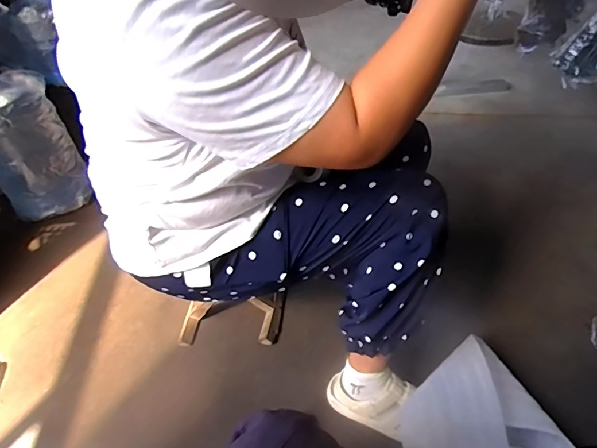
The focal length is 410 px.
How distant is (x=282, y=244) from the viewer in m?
0.629

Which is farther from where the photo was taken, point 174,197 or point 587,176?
point 587,176

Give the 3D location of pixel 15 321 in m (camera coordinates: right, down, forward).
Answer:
(-0.737, 0.255, 1.099)

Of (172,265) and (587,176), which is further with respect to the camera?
(587,176)

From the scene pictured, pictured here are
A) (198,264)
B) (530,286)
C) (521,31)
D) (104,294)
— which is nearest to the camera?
(198,264)

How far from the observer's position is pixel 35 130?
1.211 m

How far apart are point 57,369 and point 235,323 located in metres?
0.423

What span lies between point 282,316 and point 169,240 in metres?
0.470

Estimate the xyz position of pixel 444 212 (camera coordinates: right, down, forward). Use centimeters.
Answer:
(22.6, -1.8, 63.4)

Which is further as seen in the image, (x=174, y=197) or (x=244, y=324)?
(x=244, y=324)

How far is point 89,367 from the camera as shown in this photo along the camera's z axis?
988 mm

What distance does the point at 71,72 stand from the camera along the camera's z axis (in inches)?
20.59

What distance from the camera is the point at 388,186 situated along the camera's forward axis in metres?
0.639

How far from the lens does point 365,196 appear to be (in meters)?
0.637

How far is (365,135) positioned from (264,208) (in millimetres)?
234

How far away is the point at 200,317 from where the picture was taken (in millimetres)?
1018

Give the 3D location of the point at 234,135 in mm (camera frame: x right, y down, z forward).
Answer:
(-68, -94, 442)

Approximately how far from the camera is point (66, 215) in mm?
1360

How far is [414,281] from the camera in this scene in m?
0.650

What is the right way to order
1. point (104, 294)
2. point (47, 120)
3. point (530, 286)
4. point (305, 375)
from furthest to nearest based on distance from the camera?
point (47, 120)
point (104, 294)
point (530, 286)
point (305, 375)

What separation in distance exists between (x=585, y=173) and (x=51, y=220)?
1.670m

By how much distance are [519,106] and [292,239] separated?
4.401 ft

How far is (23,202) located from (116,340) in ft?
1.913
